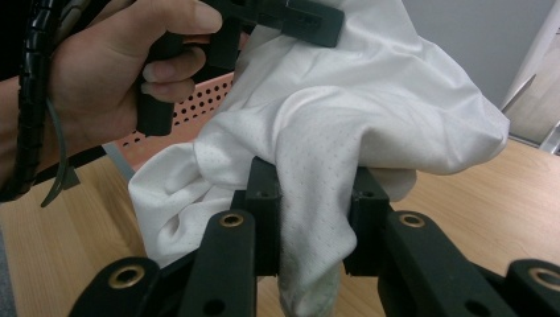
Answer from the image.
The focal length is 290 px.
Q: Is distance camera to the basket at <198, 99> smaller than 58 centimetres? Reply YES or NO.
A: YES
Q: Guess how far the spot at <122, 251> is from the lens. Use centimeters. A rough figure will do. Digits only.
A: 30
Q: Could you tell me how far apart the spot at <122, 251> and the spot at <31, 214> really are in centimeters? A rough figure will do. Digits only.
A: 14
